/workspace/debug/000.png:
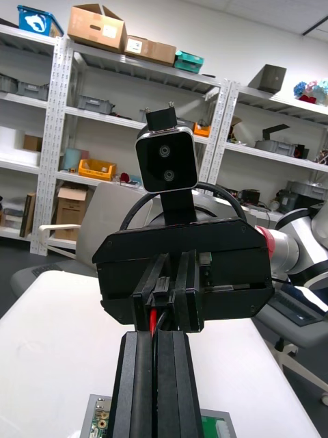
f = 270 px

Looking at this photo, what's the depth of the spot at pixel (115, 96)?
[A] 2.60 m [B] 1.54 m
[A] 2.60 m
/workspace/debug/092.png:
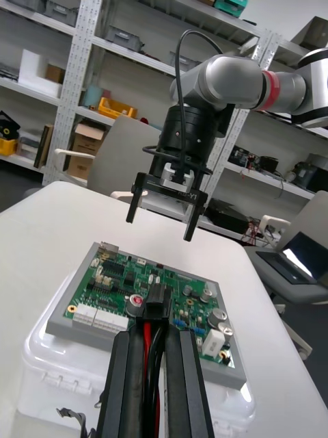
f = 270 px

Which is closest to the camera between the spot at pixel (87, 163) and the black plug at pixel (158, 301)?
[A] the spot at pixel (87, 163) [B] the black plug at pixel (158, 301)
[B] the black plug at pixel (158, 301)
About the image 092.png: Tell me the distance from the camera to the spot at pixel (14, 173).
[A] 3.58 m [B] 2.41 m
[B] 2.41 m
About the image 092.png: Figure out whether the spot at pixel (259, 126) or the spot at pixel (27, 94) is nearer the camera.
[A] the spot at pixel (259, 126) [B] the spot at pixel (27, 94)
[B] the spot at pixel (27, 94)
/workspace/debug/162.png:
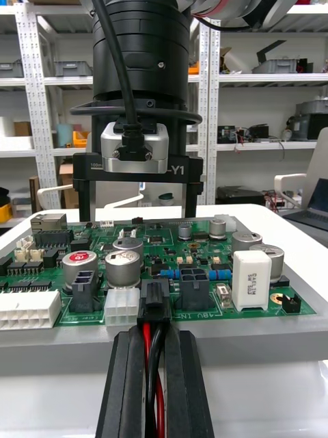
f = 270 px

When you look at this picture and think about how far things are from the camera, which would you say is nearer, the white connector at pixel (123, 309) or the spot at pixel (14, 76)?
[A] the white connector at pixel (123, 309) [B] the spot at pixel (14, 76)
[A] the white connector at pixel (123, 309)
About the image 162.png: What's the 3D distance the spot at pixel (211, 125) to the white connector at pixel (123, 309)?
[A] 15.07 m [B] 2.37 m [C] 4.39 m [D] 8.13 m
[B] 2.37 m
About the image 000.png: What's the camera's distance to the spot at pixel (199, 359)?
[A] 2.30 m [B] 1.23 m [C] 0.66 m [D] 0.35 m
[C] 0.66 m
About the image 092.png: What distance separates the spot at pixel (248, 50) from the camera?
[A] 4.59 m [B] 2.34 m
[B] 2.34 m
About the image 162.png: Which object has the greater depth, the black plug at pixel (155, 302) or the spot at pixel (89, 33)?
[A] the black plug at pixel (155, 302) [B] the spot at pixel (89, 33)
[B] the spot at pixel (89, 33)
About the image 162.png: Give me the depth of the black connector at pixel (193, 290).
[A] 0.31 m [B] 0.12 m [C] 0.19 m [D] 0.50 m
[B] 0.12 m
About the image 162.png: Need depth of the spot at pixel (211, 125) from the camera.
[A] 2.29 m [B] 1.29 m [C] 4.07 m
[A] 2.29 m
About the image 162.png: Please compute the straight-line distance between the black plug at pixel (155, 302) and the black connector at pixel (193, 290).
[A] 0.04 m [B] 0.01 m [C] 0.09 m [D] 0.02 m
[D] 0.02 m
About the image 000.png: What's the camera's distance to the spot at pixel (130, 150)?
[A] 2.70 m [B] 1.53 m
[A] 2.70 m
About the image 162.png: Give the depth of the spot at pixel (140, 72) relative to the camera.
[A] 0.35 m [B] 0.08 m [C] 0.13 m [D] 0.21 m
[D] 0.21 m
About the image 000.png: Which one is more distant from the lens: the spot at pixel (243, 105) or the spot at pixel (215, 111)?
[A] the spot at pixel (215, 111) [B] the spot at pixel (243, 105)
[B] the spot at pixel (243, 105)
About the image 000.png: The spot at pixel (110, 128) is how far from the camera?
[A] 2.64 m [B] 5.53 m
[A] 2.64 m
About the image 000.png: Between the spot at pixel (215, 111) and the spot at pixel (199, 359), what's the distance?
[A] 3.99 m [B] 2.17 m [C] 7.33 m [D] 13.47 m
[B] 2.17 m
